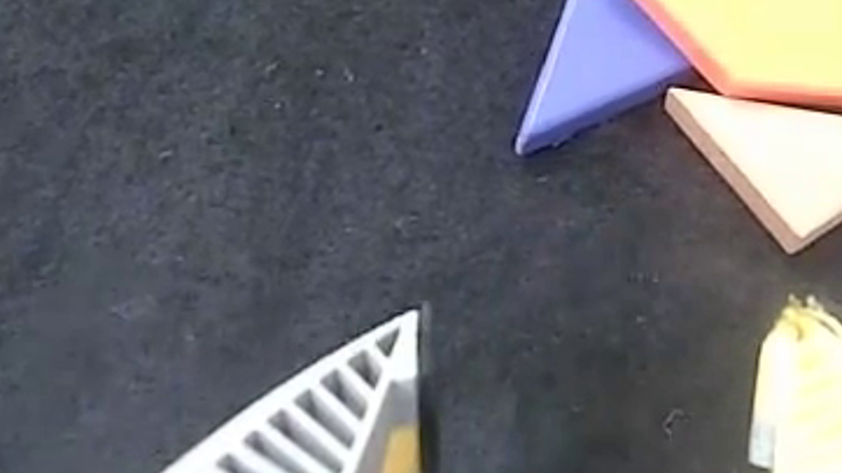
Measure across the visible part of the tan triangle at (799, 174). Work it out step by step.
Actual span ~ 2.5 cm
Edge pixels: (787, 252), (810, 110)
Span in pixels = sqrt((810 - 787)**2 + (252 - 110)**2) = 144 px
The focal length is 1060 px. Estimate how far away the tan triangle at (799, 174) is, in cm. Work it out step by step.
Distance from the camera = focal length * actual span / span in pixels = 1060 * 2.5 / 144 = 18.4 cm
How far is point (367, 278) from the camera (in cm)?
17.9
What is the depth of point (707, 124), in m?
0.181
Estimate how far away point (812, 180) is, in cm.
17.6
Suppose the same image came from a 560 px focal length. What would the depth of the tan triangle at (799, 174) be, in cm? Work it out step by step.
Distance from the camera = focal length * actual span / span in pixels = 560 * 2.5 / 144 = 9.7 cm
